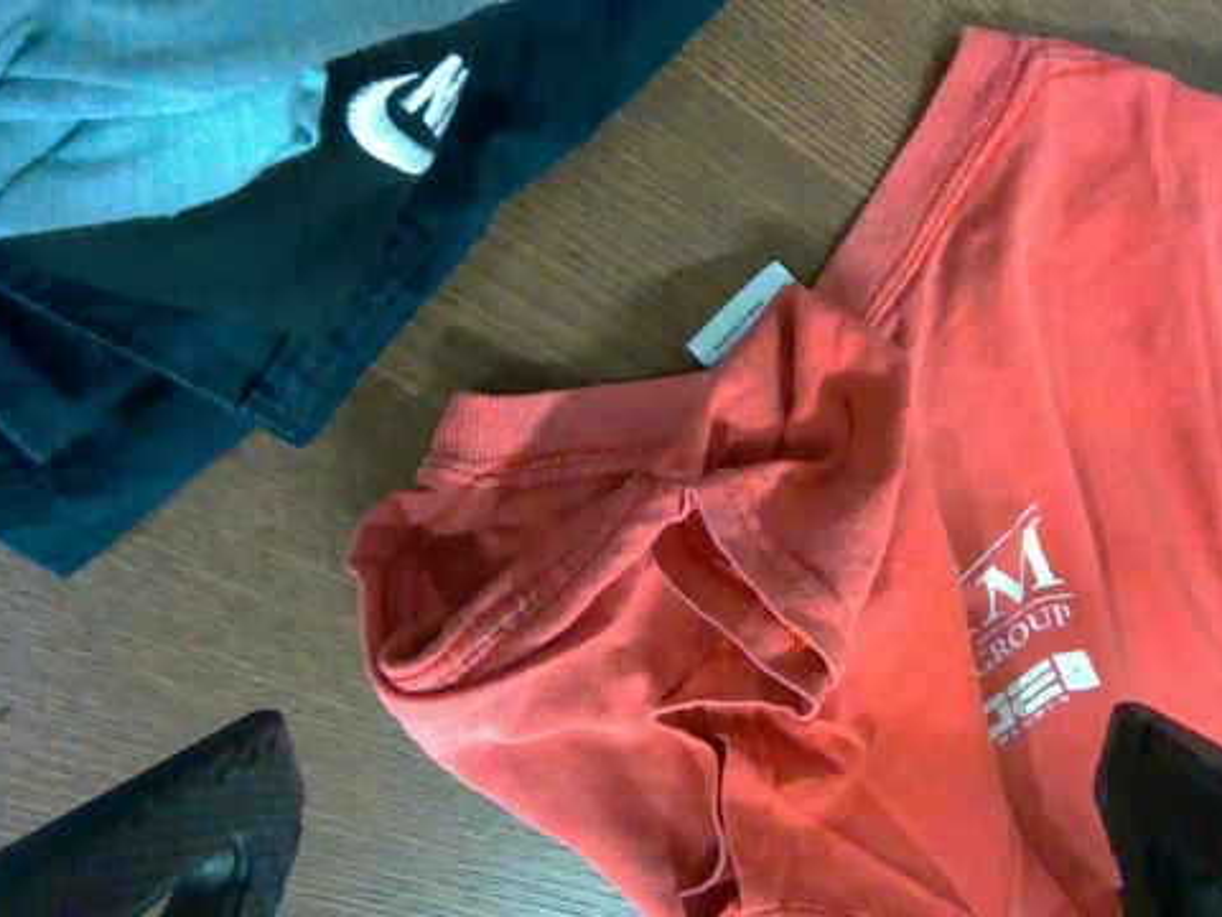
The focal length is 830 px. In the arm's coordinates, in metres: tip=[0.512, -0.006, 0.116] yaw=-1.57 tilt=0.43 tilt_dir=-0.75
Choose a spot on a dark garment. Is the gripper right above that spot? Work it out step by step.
Dark garment: pixel (77, 390)
Going straight down, the gripper lands at: (569, 546)
Error right in the picture ~ -0.094 m
Error up in the picture ~ 0.036 m
Picture right, in the arm's axes = (cos(yaw), sin(yaw)) = (cos(-1.57), sin(-1.57)) = (0.001, -1.000)
Picture up, in the arm's axes = (-sin(yaw), cos(yaw)) = (1.000, 0.001)
Move = error right * picture right + error up * picture up = -0.094 * (0.001, -1.000) + 0.036 * (1.000, 0.001) = (0.036, 0.094) m
Goal = tip + move = (0.512, -0.006) + (0.036, 0.094) = (0.548, 0.088) m
Distance to move = sqrt(0.036**2 + 0.094**2) = 0.101 m
Lined up (within 0.02 m)? 0.101 >= 0.02, so no
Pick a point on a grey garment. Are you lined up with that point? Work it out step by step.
Grey garment: pixel (87, 113)
Going straight down, the gripper lands at: (569, 546)
Error right in the picture ~ -0.073 m
Error up in the picture ~ 0.077 m
Picture right, in the arm's axes = (cos(yaw), sin(yaw)) = (cos(-1.57), sin(-1.57)) = (0.001, -1.000)
Picture up, in the arm's axes = (-sin(yaw), cos(yaw)) = (1.000, 0.001)
Move = error right * picture right + error up * picture up = -0.073 * (0.001, -1.000) + 0.077 * (1.000, 0.001) = (0.077, 0.073) m
Goal = tip + move = (0.512, -0.006) + (0.077, 0.073) = (0.589, 0.067) m
Distance to move = sqrt(0.077**2 + 0.073**2) = 0.106 m
Lined up (within 0.02 m)? 0.106 >= 0.02, so no
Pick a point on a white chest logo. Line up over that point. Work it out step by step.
White chest logo: pixel (388, 143)
Going straight down, the gripper lands at: (569, 546)
Error right in the picture ~ -0.035 m
Error up in the picture ~ 0.081 m
Picture right, in the arm's axes = (cos(yaw), sin(yaw)) = (cos(-1.57), sin(-1.57)) = (0.001, -1.000)
Picture up, in the arm's axes = (-sin(yaw), cos(yaw)) = (1.000, 0.001)
Move = error right * picture right + error up * picture up = -0.035 * (0.001, -1.000) + 0.081 * (1.000, 0.001) = (0.081, 0.035) m
Goal = tip + move = (0.512, -0.006) + (0.081, 0.035) = (0.593, 0.029) m
Distance to move = sqrt(0.081**2 + 0.035**2) = 0.088 m
Lined up before the move (within 0.02 m)? 0.088 >= 0.02, so no
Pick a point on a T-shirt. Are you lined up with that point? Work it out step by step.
T-shirt: pixel (1174, 281)
Going straight down, the gripper lands at: (569, 546)
Error right in the picture ~ 0.182 m
Error up in the picture ~ 0.066 m
Picture right, in the arm's axes = (cos(yaw), sin(yaw)) = (cos(-1.57), sin(-1.57)) = (0.001, -1.000)
Picture up, in the arm's axes = (-sin(yaw), cos(yaw)) = (1.000, 0.001)
Move = error right * picture right + error up * picture up = 0.182 * (0.001, -1.000) + 0.066 * (1.000, 0.001) = (0.066, -0.182) m
Goal = tip + move = (0.512, -0.006) + (0.066, -0.182) = (0.578, -0.188) m
Distance to move = sqrt(0.066**2 + (-0.182)**2) = 0.194 m
Lined up (within 0.02 m)? 0.194 >= 0.02, so no
